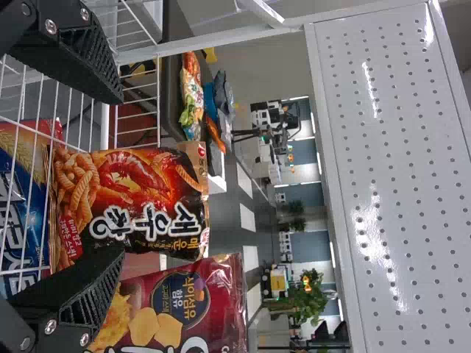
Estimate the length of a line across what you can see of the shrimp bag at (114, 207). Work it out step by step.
Real span ≈ 18.6 cm
Opposite edges: (49, 210), (206, 204)
Apparent span = √((206 - 49)² + (210 - 204)²) = 157 px
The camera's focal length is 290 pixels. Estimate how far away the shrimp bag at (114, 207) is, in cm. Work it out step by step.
Depth = focal length × real span / apparent span = 290 × 18.6 / 157 = 34.4 cm
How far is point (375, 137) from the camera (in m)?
0.38
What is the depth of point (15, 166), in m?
0.34
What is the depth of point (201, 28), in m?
1.94
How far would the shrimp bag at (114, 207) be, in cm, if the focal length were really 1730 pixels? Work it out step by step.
Depth = focal length × real span / apparent span = 1730 × 18.6 / 157 = 205.0 cm
